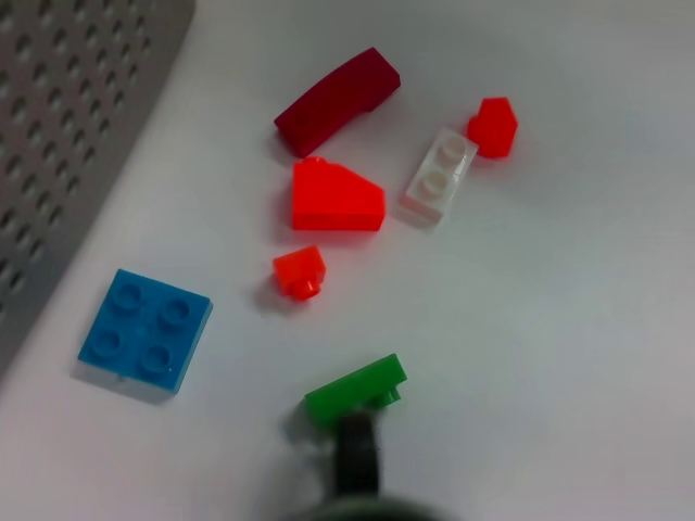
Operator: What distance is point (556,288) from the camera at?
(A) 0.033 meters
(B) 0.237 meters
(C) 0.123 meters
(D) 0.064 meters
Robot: B
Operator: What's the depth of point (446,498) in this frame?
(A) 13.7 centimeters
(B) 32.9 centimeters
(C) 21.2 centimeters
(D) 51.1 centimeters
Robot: C
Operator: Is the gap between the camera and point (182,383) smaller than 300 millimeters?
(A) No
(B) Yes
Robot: B
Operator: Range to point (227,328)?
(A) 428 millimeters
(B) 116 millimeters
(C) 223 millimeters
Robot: C
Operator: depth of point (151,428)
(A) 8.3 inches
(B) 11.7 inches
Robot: A
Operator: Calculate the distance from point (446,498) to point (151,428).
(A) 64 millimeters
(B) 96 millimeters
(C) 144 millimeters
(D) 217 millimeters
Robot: B
